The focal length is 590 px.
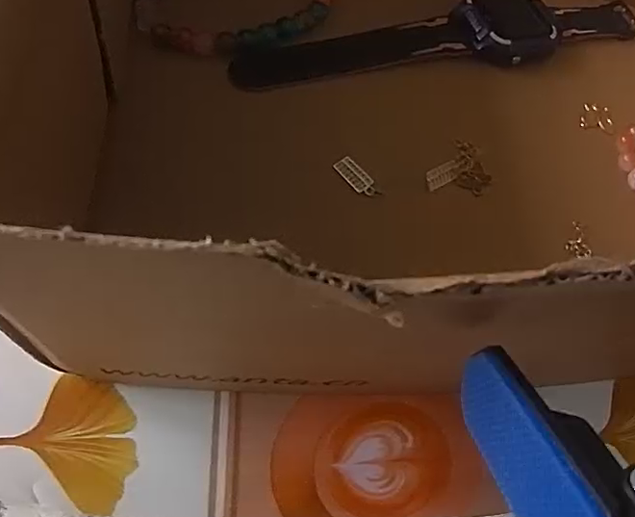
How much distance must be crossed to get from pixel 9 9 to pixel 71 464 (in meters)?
0.14

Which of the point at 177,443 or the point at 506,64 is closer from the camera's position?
the point at 177,443

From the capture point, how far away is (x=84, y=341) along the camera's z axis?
132 millimetres

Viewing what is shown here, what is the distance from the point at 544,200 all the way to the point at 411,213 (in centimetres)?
6.1

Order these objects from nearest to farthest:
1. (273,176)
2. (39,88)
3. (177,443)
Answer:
1. (39,88)
2. (177,443)
3. (273,176)

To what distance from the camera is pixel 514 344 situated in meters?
0.13

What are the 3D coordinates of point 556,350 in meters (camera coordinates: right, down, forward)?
(0.062, 0.024, 0.142)

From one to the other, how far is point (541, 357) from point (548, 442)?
7.2 centimetres

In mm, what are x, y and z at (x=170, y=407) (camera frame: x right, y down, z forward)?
(-45, 48, 181)

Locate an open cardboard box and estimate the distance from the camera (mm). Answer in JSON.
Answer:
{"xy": [219, 317], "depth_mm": 109}

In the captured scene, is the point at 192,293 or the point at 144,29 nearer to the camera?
the point at 192,293

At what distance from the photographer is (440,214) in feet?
0.74

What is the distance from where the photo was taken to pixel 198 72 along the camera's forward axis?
235 mm

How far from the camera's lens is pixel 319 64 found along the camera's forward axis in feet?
0.79

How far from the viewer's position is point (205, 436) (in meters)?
0.18

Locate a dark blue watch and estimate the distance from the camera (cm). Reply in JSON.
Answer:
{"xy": [498, 28], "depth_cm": 25.0}

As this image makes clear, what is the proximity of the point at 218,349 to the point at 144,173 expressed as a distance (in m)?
0.10

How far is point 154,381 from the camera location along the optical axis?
17.3 centimetres

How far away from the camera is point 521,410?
0.09 meters
